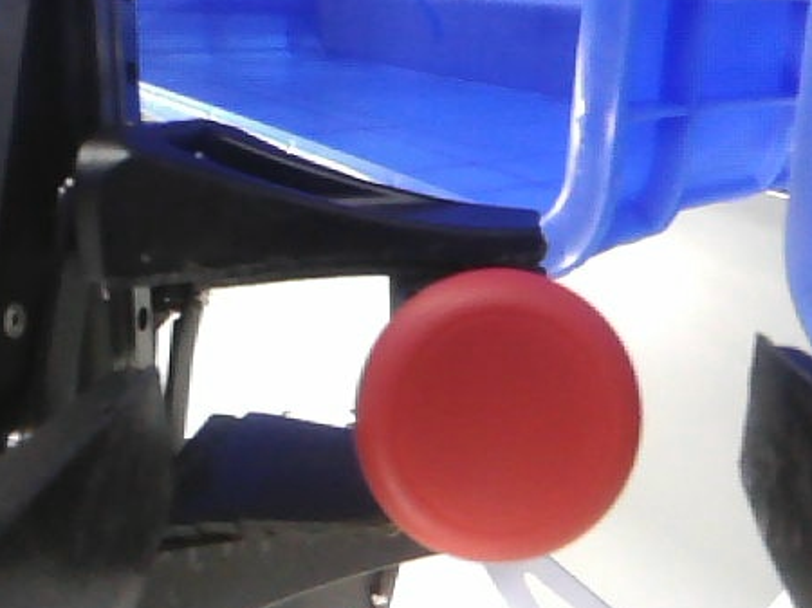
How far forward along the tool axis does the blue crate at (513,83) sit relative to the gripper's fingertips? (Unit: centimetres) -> 34 centimetres
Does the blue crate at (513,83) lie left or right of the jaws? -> right
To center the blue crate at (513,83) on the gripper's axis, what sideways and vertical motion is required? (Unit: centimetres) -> right 3 centimetres; down 4 centimetres
